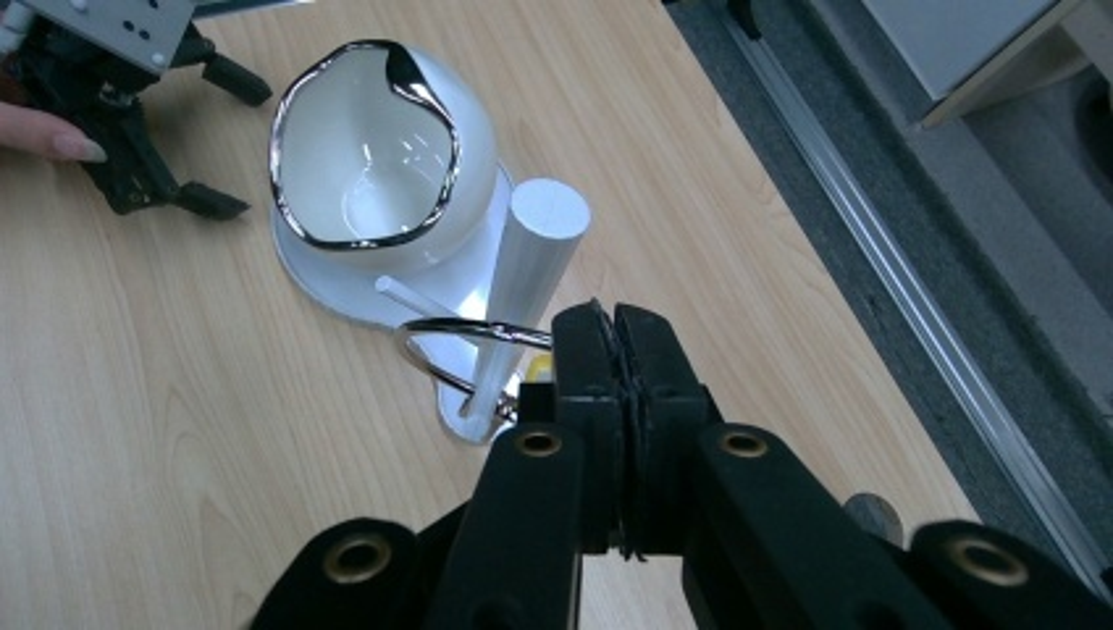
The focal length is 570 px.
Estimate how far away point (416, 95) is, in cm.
30.7
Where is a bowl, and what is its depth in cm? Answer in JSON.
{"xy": [384, 156], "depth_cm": 38.3}
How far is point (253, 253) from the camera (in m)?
0.38
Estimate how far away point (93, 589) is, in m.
0.30
